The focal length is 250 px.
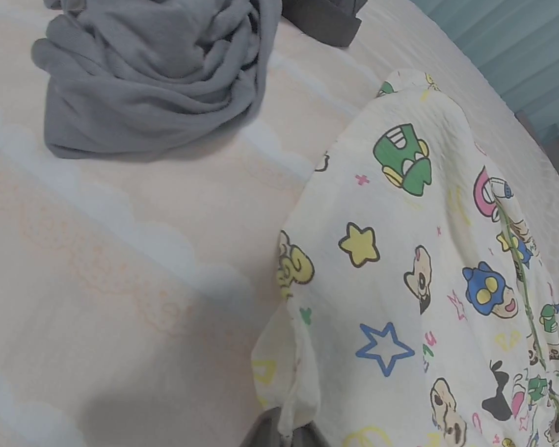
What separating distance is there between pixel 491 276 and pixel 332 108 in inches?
6.59

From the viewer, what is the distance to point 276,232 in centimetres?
11.0

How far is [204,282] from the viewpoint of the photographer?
0.09 metres

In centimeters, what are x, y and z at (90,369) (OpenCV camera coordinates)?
(-6.3, 4.4, 6.2)

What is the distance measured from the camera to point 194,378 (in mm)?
72

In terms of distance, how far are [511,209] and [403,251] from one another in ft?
0.75

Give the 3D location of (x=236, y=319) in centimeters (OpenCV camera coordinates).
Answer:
(-1.6, 3.4, 8.7)

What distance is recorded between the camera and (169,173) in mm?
104

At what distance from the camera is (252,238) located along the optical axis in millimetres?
105

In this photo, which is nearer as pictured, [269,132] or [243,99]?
[243,99]

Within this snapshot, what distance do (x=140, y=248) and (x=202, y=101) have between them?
0.190ft

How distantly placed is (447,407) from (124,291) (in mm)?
173

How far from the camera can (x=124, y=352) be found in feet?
0.23

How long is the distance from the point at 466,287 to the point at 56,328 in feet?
0.74

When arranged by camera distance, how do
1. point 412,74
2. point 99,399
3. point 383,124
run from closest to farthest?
1. point 99,399
2. point 383,124
3. point 412,74

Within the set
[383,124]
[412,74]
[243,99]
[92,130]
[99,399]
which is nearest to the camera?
[99,399]

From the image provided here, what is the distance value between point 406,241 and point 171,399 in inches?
5.12

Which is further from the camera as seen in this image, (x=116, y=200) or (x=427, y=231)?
(x=427, y=231)

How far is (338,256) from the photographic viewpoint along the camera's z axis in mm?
110

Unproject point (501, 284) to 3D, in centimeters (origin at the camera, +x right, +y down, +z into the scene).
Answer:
(17.3, 3.8, 15.4)

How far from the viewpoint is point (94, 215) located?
84 millimetres

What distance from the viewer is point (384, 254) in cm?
11.7

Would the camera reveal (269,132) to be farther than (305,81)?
No
